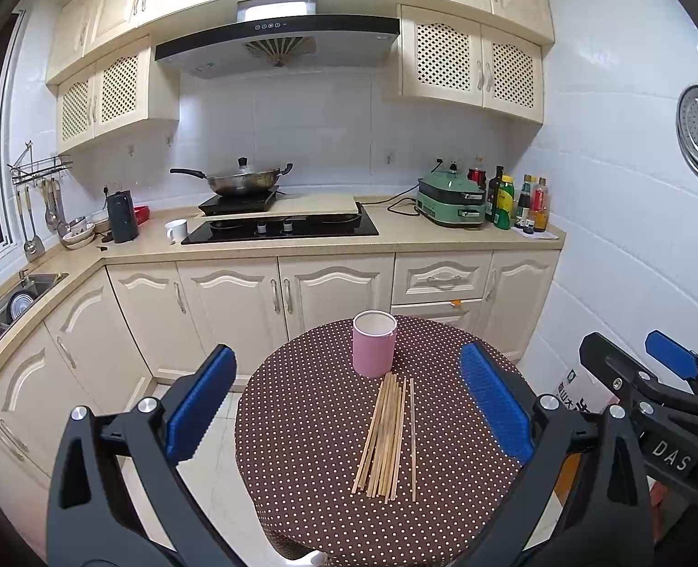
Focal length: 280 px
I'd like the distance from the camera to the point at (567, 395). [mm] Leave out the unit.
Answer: 782
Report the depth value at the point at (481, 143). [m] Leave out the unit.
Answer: 1.298
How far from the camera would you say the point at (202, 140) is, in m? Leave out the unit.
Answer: 1.174
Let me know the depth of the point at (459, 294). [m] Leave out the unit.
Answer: 1.073
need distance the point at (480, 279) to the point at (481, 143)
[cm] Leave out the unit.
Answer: 81.8
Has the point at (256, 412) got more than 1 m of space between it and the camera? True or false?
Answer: false
